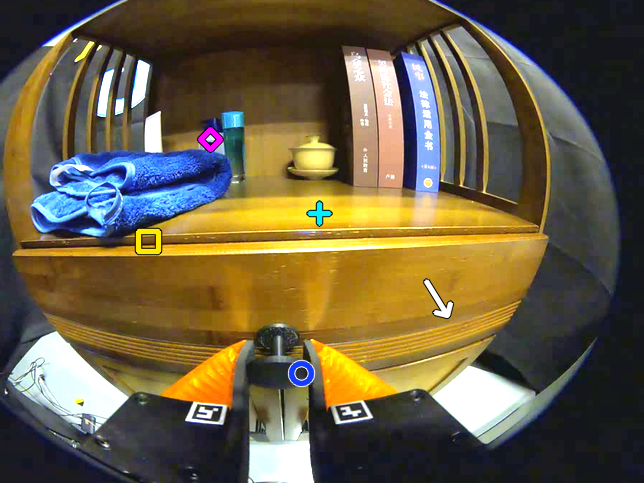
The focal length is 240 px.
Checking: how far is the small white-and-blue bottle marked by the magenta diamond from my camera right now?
33.5 centimeters
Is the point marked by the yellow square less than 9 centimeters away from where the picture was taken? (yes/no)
No
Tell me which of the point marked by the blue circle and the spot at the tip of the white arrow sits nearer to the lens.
The point marked by the blue circle
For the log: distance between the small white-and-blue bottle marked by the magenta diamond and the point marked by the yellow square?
31.1 centimeters
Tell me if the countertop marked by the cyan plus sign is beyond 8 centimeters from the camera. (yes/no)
Yes
